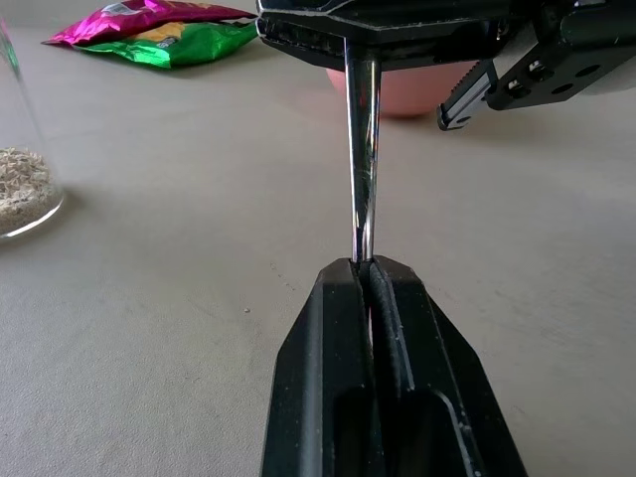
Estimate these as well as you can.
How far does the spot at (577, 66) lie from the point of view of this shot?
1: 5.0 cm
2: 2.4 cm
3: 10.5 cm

3

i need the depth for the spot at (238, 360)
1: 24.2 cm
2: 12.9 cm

2

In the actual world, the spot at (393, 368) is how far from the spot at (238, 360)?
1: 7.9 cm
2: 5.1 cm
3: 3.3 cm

1

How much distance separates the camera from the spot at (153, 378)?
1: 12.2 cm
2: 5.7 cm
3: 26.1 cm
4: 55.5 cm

1

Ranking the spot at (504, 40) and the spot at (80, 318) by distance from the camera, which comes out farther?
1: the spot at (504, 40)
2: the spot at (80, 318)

2

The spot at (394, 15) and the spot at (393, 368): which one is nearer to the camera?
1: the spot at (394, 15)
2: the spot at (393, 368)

2

